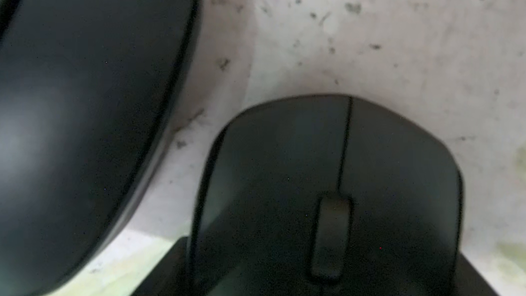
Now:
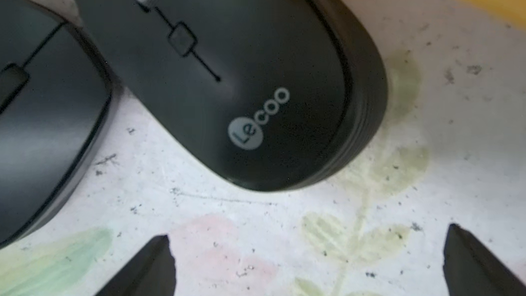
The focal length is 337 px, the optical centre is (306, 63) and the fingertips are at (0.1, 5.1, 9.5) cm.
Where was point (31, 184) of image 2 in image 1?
[88, 168]
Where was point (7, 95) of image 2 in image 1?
[1, 2]
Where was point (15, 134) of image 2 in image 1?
[41, 79]
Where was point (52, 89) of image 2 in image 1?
out of view
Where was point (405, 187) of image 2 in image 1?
out of view
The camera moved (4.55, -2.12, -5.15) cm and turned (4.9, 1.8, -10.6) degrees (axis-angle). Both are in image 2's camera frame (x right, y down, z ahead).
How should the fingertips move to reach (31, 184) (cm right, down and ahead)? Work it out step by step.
Match in image 1: (88, 168)
Lens distortion: small, but non-square pixels can throw off triangulation
Estimated depth: about 10.7 cm
Right of the camera: about -8.8 cm
Down from the camera: about 3.6 cm
From the fingertips = (right, down, depth) - fingertips = (-8.8, 3.6, 10.7) - (0.1, 5.1, 9.5) = (-8.9, -1.5, 1.2) cm
If I closed now, would that point be between the fingertips? no
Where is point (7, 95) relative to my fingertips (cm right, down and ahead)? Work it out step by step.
Match in image 1: (1, 2)
Lens distortion: small
With the camera's turn undone = (1, 2) rotated by (-4.9, -1.8, 10.6) degrees = (1, -26)
Disparity in y = -26 - 95 = -121 px
Pixels from centre = -26 - 63 = -89 px
Depth = (focal length * move down - pixels from centre * move ahead) / disparity = (337 * (-2.12) - (-89) * (-5.15)) / (-121) = (-714.44 - 458.35) / (-121) = -1172.79 / (-121) = 9.7 cm
Right of the camera = (x - centre x) * depth / focal length = (7 - 306) * 9.7 / 337 = -8.6 cm
Down from the camera = (y - centre y) * depth / focal length = (95 - 63) * 9.7 / 337 = 0.9 cm
From the fingertips = (right, down, depth) - fingertips = (-8.6, 0.9, 9.7) - (0.1, 5.1, 9.5) = (-8.7, -4.2, 0.2) cm
If I closed now, would that point be between the fingertips? no
